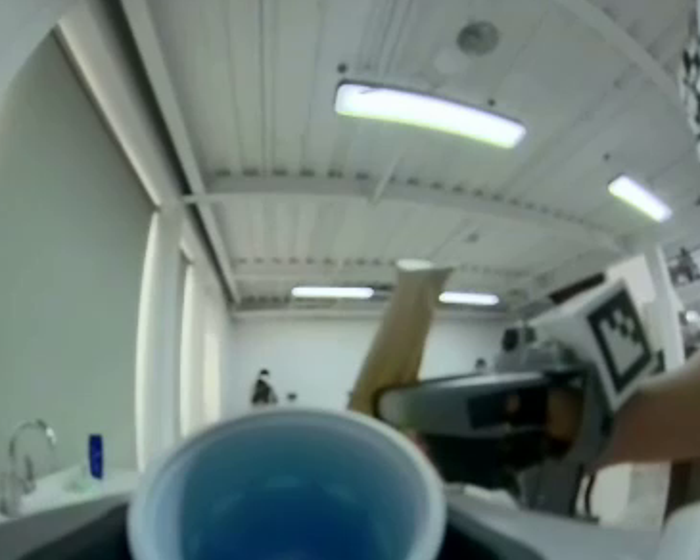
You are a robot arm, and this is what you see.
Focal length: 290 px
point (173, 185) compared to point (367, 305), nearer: point (173, 185)
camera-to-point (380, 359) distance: 7.4 inches
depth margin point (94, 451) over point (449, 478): 17.3 inches
